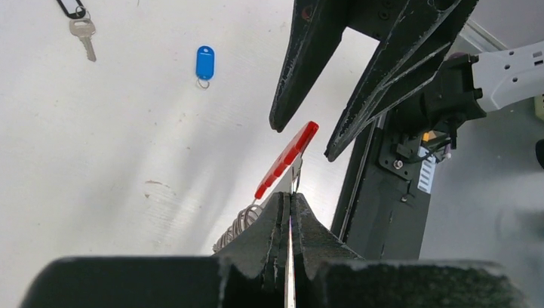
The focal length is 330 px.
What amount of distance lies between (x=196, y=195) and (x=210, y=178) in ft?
0.086

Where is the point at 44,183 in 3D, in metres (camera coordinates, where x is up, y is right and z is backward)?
(-0.031, -0.232, -0.348)

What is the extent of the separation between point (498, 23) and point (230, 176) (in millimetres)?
633

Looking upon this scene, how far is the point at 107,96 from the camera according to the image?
0.387 meters

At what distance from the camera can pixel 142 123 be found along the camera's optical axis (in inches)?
15.48

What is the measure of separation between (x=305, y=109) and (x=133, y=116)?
0.740 feet

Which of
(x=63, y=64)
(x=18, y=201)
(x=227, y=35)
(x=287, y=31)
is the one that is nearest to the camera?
(x=18, y=201)

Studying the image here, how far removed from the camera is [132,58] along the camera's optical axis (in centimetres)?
40.6

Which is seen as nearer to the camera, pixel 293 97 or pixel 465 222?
pixel 293 97

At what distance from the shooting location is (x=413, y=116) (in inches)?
18.73

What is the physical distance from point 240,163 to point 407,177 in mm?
267

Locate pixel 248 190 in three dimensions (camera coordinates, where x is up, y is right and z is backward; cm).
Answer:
(-4.6, -2.9, -41.7)

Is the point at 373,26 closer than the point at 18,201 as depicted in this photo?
Yes

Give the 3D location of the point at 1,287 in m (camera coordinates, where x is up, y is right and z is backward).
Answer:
(-0.124, -0.252, -0.318)

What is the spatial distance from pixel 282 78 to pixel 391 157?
391 mm

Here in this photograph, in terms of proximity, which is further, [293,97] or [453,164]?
[453,164]

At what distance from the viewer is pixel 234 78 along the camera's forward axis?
44.6cm

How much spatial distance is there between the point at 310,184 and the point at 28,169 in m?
0.319

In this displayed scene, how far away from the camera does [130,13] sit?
1.370 ft

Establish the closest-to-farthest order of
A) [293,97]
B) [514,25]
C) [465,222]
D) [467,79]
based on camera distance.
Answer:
[293,97] < [467,79] < [465,222] < [514,25]

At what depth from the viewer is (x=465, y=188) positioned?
1.809ft

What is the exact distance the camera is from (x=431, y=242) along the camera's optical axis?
1.637 ft

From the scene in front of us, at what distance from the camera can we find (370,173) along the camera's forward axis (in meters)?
0.487
